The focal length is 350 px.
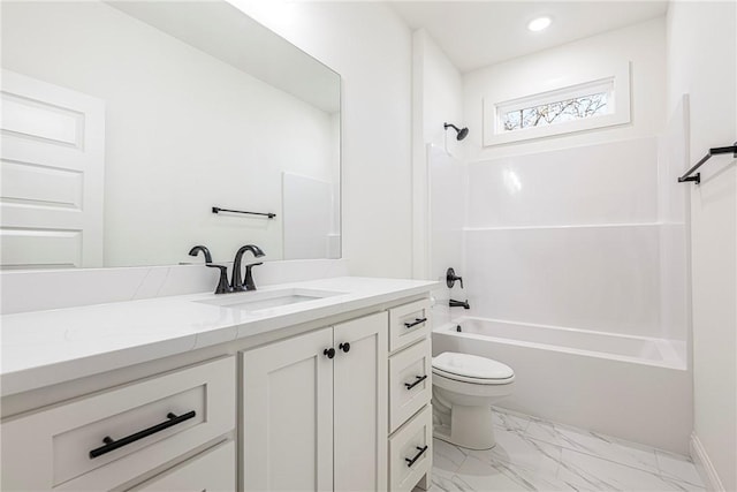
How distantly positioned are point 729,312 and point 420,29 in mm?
2352

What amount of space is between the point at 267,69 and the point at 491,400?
1880 mm

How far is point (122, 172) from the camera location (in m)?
1.03

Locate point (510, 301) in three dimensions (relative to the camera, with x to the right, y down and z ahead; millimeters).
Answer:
(1182, 459, 2902)

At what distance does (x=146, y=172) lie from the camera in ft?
3.57

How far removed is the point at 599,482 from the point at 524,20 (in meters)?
2.78

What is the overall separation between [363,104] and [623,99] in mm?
1992

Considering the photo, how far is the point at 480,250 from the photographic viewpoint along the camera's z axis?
3053 millimetres

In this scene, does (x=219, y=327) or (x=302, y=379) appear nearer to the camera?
(x=219, y=327)

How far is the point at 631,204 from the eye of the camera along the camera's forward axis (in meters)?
2.52

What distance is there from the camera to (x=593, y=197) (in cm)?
264

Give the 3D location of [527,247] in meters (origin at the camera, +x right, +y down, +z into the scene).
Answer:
(1.30, 0.01, 2.85)

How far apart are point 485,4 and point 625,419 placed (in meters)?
2.63

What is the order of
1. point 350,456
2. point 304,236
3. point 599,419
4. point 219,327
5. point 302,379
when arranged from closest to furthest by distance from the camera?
1. point 219,327
2. point 302,379
3. point 350,456
4. point 304,236
5. point 599,419

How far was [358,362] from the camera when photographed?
1.07 m

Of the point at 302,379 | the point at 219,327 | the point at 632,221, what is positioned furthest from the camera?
the point at 632,221

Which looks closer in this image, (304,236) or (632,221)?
(304,236)

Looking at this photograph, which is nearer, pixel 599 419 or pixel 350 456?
pixel 350 456

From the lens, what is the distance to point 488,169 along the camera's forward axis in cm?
307

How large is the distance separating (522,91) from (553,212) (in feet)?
3.47

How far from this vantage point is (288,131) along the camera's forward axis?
1.58 m

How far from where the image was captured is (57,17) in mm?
917

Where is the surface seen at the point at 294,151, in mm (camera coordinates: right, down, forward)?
(-341, -434, 1604)
